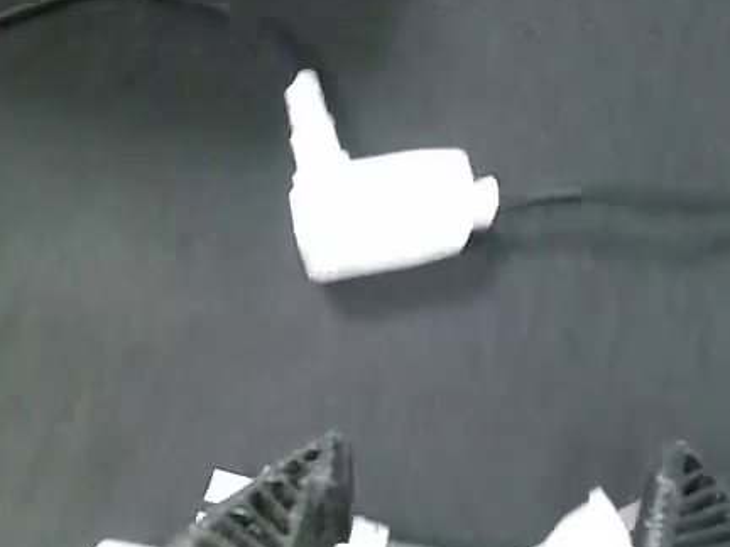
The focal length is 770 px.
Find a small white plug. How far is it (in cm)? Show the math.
Position in the image: (403, 208)
Endpoints: (295, 176), (471, 170)
Span in pixels = sqrt((471 - 295)^2 + (176 - 170)^2) = 176 px
Physical span: about 5.0 cm
Distance from the camera = focal length * physical span / span in pixels = 770 * 5.0 / 176 = 21.9 cm
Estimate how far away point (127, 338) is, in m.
0.232
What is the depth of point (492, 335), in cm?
23.1
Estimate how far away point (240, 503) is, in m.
0.110
